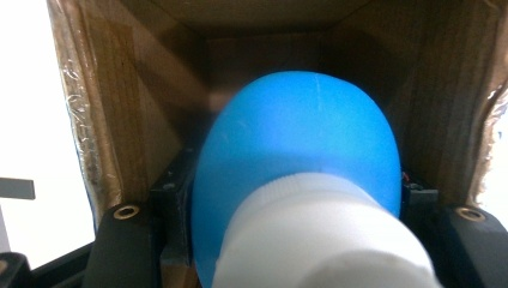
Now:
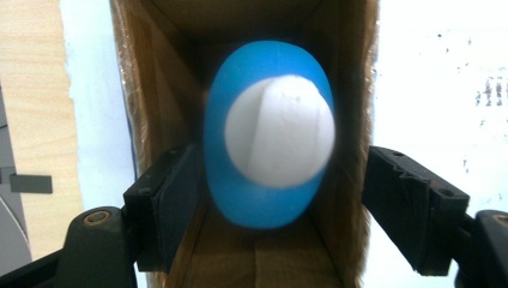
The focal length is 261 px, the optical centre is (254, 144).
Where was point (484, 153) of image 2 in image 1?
out of view
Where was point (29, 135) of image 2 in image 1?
[6, 132]
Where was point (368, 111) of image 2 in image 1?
[479, 196]
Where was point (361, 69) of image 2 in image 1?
[474, 125]
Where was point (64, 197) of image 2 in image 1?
[49, 203]
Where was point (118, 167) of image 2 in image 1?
hidden
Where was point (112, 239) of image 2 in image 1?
on the gripper
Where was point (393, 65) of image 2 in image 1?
hidden
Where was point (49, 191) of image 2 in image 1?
[32, 196]
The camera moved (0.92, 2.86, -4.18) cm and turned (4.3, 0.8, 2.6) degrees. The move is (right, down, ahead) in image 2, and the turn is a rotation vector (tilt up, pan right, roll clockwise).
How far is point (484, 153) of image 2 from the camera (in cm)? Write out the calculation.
Same point in image 1: out of view, so can't triangulate
Estimated depth ≈ 28.0 cm
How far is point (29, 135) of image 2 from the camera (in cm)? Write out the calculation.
Same point in image 1: (6, 132)
Lens distortion: small
With the camera's turn undone = (6, 132) rotated by (-4.3, -0.8, -2.6) degrees = (-1, 163)
Disparity in x = -1 − 29 = -30 px
Pixels from centre = -1 − 254 = -255 px
Depth = (focal length × move right − pixels from centre × move ahead) / disparity = (261 × 0.92 − (-255) × (-4.18)) / (-30) = (240.12 − 1065.9) / (-30) = -825.78 / (-30) = 27.5 cm
